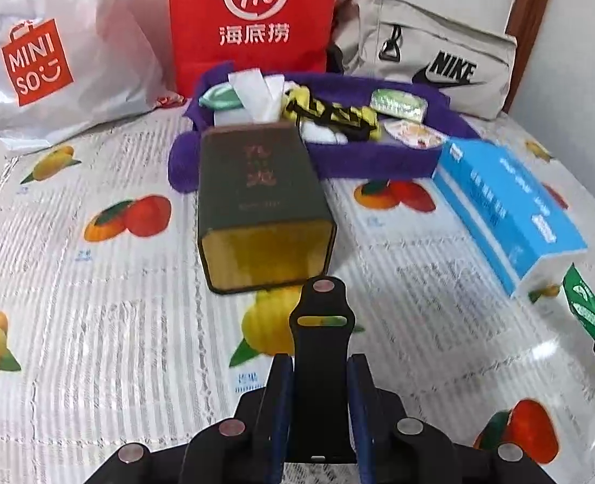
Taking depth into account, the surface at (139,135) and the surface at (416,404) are 15.6 inches apart.
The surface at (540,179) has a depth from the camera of 15.3 inches.
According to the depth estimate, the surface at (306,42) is 16.6 inches from the camera.
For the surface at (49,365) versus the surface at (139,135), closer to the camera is the surface at (49,365).
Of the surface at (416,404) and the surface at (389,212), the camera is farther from the surface at (389,212).
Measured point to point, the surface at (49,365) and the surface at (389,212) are 11.8 inches apart.
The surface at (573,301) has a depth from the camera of 6.0 inches.
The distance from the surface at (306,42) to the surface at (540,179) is 15.6 inches.
